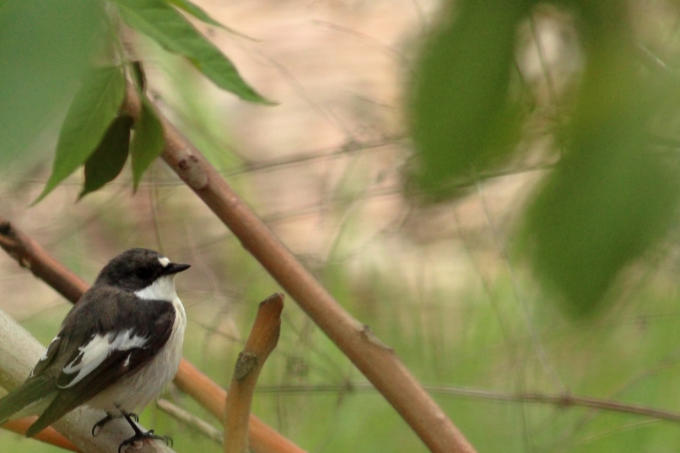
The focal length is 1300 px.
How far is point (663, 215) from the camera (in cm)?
29.6
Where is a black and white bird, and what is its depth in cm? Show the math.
Location: (107, 349)
Endpoints: (27, 435), (188, 266)
Span in the image = √((188 - 27)² + (435 - 266)²) = 233 px
True span ≈ 11.5 cm
Distance = focal length × true span / span in the image = 1300 × 11.5 / 233 = 64.2 cm
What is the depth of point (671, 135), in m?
0.30
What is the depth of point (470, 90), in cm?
29.8
